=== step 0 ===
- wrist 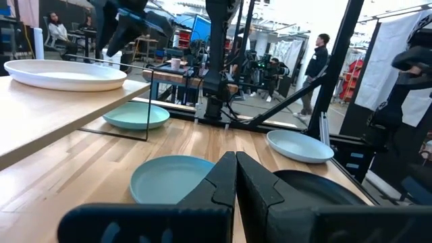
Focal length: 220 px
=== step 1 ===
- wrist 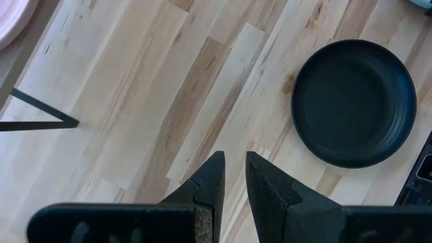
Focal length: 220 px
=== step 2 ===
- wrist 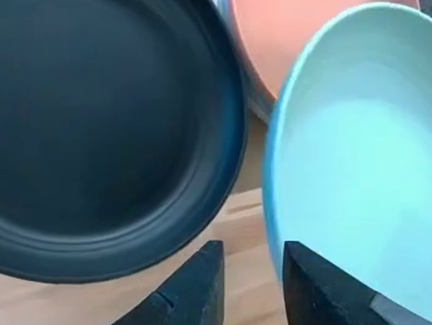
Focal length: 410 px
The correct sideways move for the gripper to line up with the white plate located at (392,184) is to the right.
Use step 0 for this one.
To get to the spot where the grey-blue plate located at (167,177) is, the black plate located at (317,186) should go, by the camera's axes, 31.3cm left, 3.1cm up and 4.6cm back.
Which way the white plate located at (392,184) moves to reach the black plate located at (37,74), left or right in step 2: left.
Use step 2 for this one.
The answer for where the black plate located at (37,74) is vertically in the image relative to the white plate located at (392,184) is up.
